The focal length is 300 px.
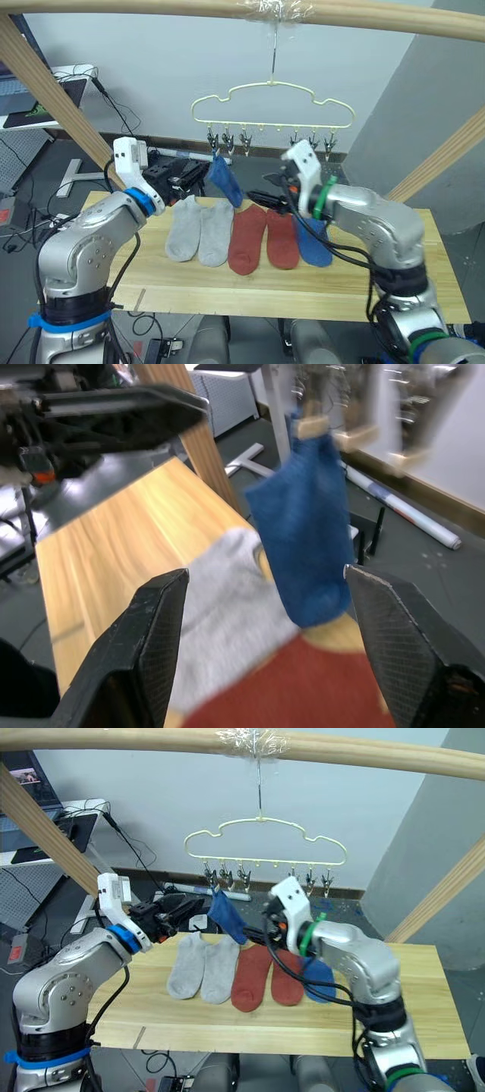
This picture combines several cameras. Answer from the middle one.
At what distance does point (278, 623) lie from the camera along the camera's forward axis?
308mm

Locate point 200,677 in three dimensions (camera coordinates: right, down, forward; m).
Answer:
(-0.041, 0.131, 0.288)

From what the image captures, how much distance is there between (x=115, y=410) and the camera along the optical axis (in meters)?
0.14

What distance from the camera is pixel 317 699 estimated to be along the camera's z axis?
259 mm

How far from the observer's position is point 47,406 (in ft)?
0.46

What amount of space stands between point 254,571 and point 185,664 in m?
0.12

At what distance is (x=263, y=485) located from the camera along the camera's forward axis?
7.74 inches

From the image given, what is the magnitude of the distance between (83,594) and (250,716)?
0.916 ft

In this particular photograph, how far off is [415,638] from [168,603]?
0.06 m

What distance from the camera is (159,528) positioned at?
0.44m

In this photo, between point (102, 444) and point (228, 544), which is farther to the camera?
point (228, 544)

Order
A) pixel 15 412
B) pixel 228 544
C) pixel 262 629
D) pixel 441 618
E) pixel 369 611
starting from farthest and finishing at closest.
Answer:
pixel 228 544 > pixel 262 629 > pixel 15 412 > pixel 369 611 > pixel 441 618

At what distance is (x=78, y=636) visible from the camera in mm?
361

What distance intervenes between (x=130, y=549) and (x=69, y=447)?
0.29 m

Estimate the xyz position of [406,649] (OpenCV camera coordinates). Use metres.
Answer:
(0.038, 0.024, 0.068)

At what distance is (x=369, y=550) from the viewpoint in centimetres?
100.8

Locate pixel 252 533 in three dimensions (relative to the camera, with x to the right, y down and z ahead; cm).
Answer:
(1.3, -1.2, 37.8)

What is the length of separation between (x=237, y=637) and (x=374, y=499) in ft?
3.42

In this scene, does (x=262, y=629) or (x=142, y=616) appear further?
(x=262, y=629)

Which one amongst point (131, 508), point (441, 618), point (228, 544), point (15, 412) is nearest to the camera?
point (441, 618)

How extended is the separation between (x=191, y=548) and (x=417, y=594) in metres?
0.35

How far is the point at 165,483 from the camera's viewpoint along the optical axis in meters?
0.51

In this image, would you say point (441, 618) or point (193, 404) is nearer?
point (441, 618)
